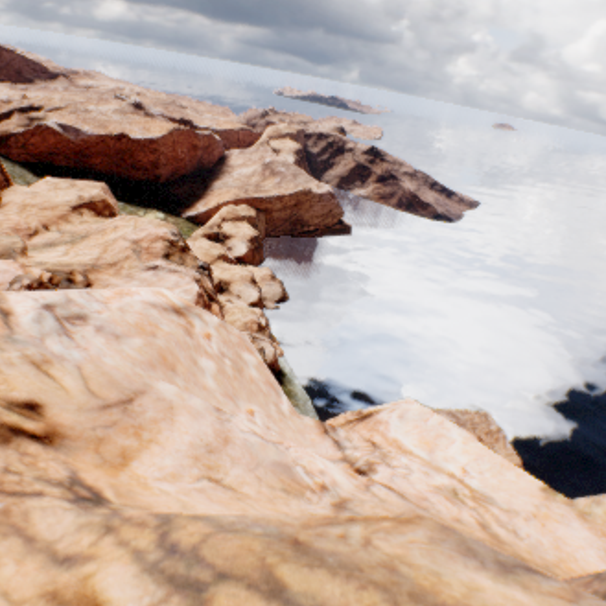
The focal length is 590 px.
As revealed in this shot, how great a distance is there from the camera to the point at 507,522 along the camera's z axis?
12892 millimetres

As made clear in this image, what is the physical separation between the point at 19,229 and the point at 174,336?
42746mm

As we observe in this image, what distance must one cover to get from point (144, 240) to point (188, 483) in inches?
1663

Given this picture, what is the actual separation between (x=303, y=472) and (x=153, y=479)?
3403 millimetres

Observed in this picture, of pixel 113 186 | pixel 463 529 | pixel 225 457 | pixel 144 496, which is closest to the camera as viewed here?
pixel 144 496

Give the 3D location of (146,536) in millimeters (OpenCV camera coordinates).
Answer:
(-1548, 2249, 5898)

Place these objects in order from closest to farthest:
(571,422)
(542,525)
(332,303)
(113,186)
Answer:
(542,525), (571,422), (332,303), (113,186)

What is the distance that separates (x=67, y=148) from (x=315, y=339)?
136 ft

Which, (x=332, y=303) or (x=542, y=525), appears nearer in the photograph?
(x=542, y=525)

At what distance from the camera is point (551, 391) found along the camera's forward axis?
6015 centimetres

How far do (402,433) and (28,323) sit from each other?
32.9ft

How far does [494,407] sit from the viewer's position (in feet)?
181

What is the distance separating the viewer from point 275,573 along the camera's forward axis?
5509mm

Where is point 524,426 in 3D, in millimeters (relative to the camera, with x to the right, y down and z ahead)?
(18578, 10195, 53350)

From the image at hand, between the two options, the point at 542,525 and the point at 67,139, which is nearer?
the point at 542,525

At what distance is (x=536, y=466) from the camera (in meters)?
48.5

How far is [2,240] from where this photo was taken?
44.2m

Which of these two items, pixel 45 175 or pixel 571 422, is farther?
pixel 45 175

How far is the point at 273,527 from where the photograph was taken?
634 centimetres

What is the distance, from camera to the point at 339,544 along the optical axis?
6119 mm

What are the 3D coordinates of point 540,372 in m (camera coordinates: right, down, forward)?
(23.91, 6.76, 63.33)

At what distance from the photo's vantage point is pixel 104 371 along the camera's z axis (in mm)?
11027

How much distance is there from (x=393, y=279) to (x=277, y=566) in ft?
245
